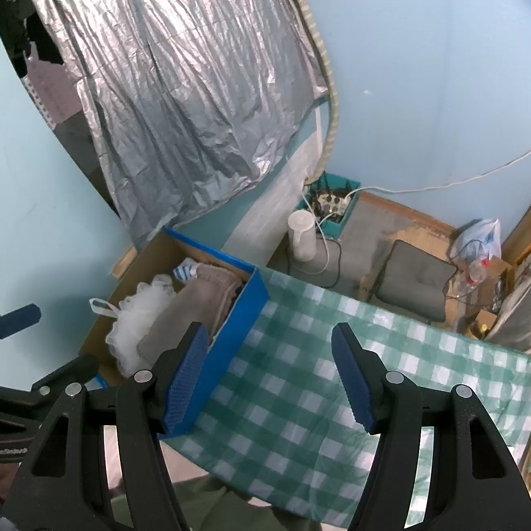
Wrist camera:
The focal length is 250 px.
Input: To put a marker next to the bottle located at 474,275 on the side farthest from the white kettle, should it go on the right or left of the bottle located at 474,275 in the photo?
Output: Right.
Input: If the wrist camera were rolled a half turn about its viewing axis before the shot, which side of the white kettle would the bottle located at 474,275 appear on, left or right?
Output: Left.
